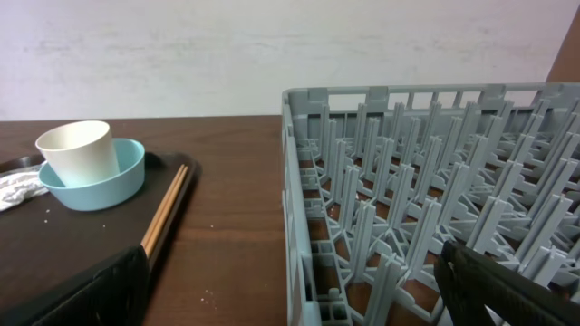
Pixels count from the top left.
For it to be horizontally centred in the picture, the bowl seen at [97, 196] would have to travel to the right.
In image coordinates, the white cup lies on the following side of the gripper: left.
